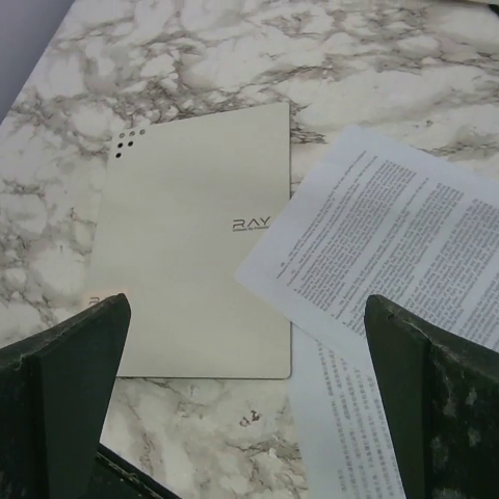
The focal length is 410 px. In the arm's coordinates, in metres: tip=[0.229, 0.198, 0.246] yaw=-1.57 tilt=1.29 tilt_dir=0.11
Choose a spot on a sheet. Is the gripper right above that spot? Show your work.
Sheet: pixel (389, 220)
Spot straight below the gripper: (346, 373)
Error right in the image ≈ 0.053 m
Error up in the image ≈ 0.135 m
Image right, in the arm's axes = (cos(yaw), sin(yaw)) = (cos(-1.57), sin(-1.57)) = (0.001, -1.000)
Image up, in the arm's axes = (-sin(yaw), cos(yaw)) = (1.000, 0.001)
Move = error right × image right + error up × image up = 0.053 × (0.001, -1.000) + 0.135 × (1.000, 0.001) = (0.135, -0.053) m
New position = tip + move = (0.229, 0.198) + (0.135, -0.053) = (0.364, 0.145) m
Length of the move = √(0.135² + (-0.053)²) = 0.145 m
Lined up (within 0.02 m)? 0.145 ≥ 0.02, so no
